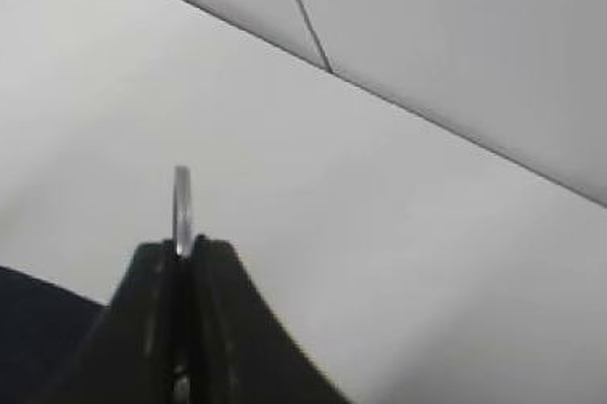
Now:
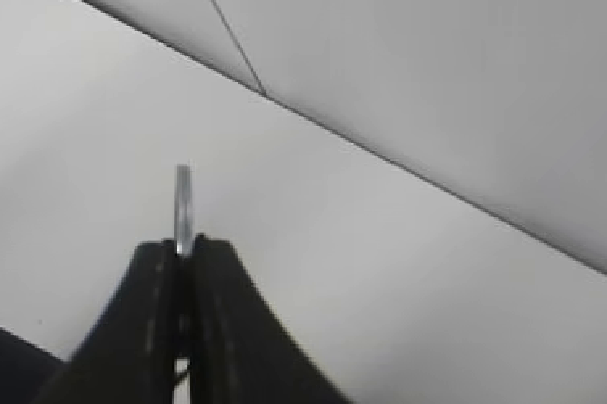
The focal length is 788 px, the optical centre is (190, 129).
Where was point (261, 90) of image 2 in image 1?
[326, 66]
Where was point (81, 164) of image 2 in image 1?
[138, 138]
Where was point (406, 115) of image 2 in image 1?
[501, 92]
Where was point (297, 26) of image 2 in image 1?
[385, 0]
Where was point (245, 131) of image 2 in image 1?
[312, 106]
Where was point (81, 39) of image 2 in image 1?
[127, 11]
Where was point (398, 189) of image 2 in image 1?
[483, 167]
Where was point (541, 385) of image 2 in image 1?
out of view
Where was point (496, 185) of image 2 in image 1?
[597, 165]
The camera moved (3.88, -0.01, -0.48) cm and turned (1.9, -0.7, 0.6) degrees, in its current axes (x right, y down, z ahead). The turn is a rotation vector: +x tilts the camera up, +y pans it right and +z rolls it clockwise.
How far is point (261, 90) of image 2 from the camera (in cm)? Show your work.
In image 1: (326, 66)
Lens distortion: small
With the camera's turn undone = (326, 66) rotated by (-1.9, 0.7, -0.6) degrees = (335, 91)
Shift in x = 335 − 261 = 74 px
Pixels from centre = 335 − 190 = 145 px
Depth = (focal length × move right − pixels from centre × move ahead) ÷ shift = (788 × 3.88 − 145 × (-0.48)) ÷ 74 = (3057.44 − (-69.6)) ÷ 74 = 3127.04 ÷ 74 = 42.3 cm
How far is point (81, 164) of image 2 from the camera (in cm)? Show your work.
In image 1: (138, 138)
Lens distortion: small
With the camera's turn undone = (138, 138) rotated by (-1.9, 0.7, -0.6) degrees = (148, 165)
Shift in x = 148 − 81 = 67 px
Pixels from centre = 148 − 190 = -42 px
Depth = (focal length × move right − pixels from centre × move ahead) ÷ shift = (788 × 3.88 − (-42) × (-0.48)) ÷ 67 = (3057.44 − 20.16) ÷ 67 = 3037.28 ÷ 67 = 45.3 cm
